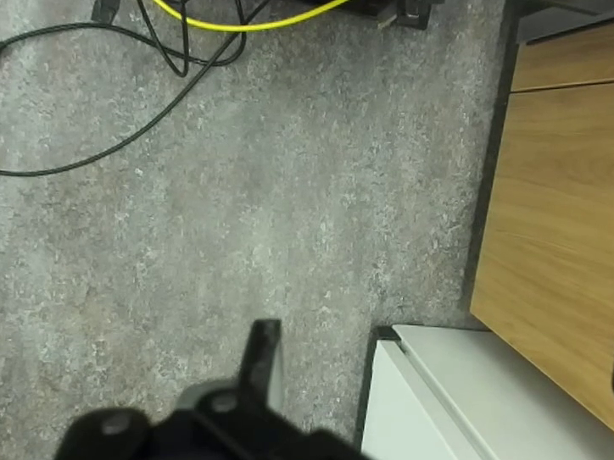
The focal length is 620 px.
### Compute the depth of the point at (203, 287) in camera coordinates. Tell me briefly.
Approximately 1.4m.

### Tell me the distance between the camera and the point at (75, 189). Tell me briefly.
It's 1.4m away.

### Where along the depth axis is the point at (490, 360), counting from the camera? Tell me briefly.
1.3m, roughly.

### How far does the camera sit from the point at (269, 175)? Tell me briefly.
1.4m or so.

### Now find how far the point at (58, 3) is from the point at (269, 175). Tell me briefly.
That's roughly 0.5m.

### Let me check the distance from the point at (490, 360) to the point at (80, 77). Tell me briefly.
Roughly 1.0m in a straight line.

